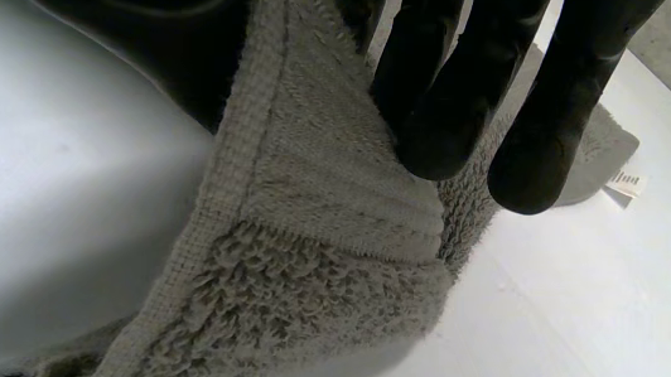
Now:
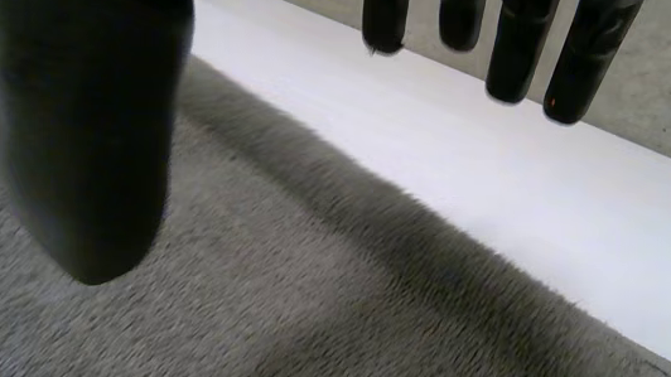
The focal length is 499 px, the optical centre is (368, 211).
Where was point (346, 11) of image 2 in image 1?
out of view
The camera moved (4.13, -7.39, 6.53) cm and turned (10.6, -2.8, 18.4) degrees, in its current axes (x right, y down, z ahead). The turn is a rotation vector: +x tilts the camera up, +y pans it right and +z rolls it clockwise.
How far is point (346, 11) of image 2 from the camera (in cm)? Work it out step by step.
Same point in image 1: out of view, so can't triangulate
Depth by eye ≈ 71.3 cm
